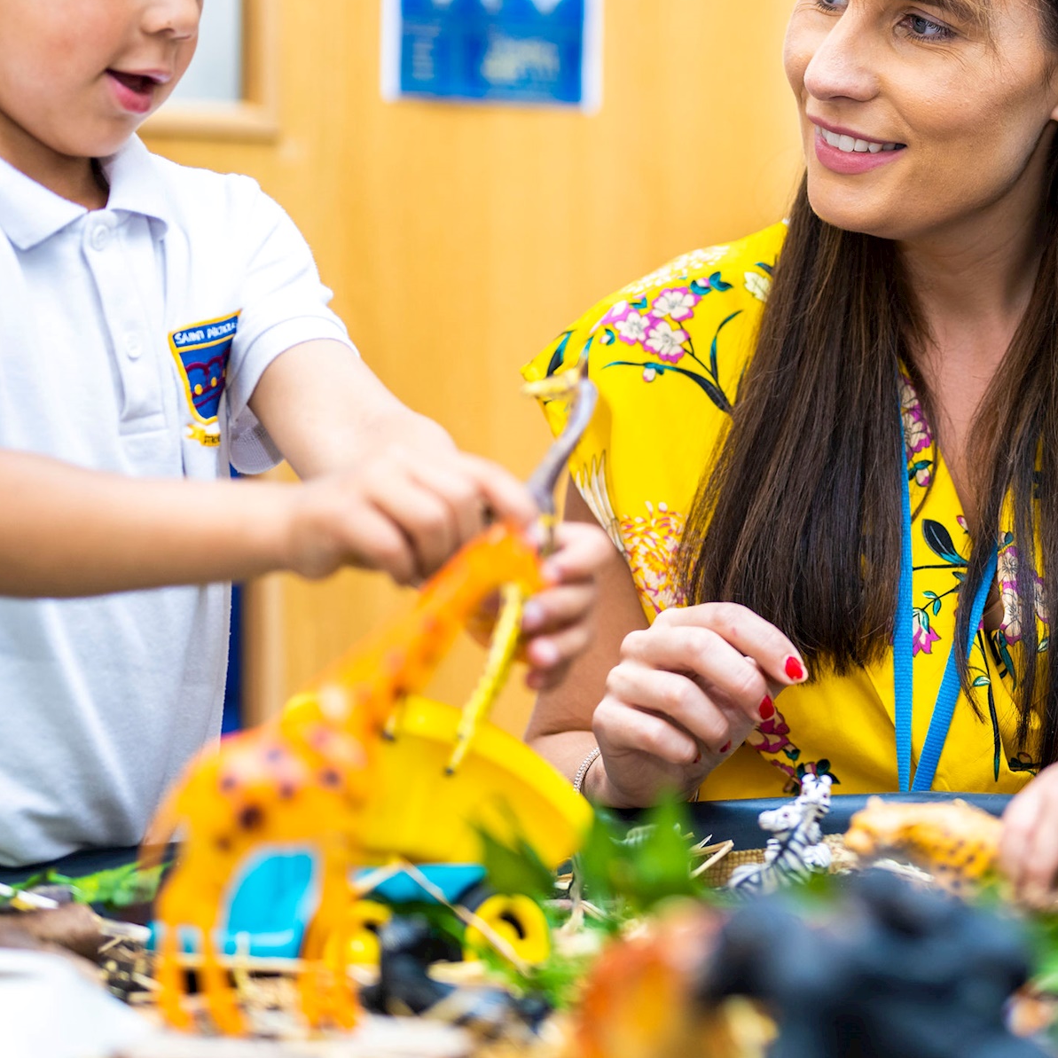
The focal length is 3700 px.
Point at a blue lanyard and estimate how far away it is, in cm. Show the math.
Location: (909, 651)
Edge pixels: (904, 425), (926, 793)
Size in the image = √((926 - 904)² + (793 - 425)²) = 369 px
Physical size ≈ 18.8 cm
Distance from the camera = focal length · physical size / size in the image = 3700 · 18.8 / 369 = 188.5 cm
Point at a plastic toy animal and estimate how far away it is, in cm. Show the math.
Location: (334, 768)
Edge pixels: (160, 1013), (596, 397)
Size in the image = √((596 - 160)² + (1013 - 397)²) = 755 px
Physical size ≈ 28.1 cm
Distance from the camera = focal length · physical size / size in the image = 3700 · 28.1 / 755 = 137.7 cm
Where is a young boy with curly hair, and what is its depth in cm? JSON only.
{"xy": [51, 302], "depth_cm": 171.8}
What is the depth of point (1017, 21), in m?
1.957
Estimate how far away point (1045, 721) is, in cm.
186.9
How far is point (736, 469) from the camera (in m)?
1.923
